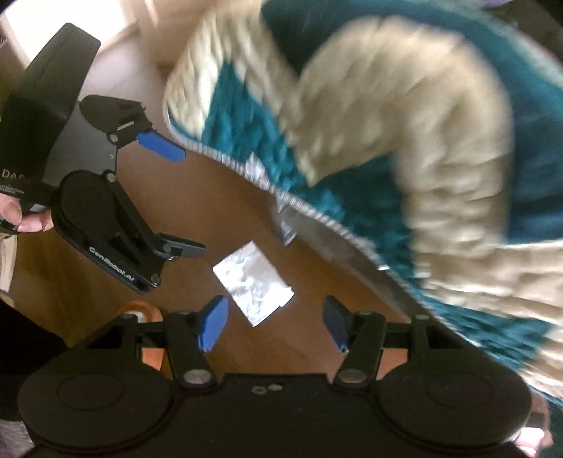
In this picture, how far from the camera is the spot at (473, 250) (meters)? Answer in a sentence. Seen from the camera, the spot at (473, 250) lies at a depth of 0.137m.
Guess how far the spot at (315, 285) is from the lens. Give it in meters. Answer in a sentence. The range from the camera to the spot at (315, 285) is 0.440m.
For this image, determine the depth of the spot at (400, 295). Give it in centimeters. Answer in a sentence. The camera is separated from the spot at (400, 295) by 32.4cm.
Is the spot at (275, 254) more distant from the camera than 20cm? yep
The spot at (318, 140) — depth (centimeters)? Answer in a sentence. From the lens, the spot at (318, 140) is about 20.6cm away.
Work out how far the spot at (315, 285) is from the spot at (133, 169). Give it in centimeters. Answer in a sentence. The distance from the spot at (315, 285) to the spot at (133, 169) is 53.2cm.
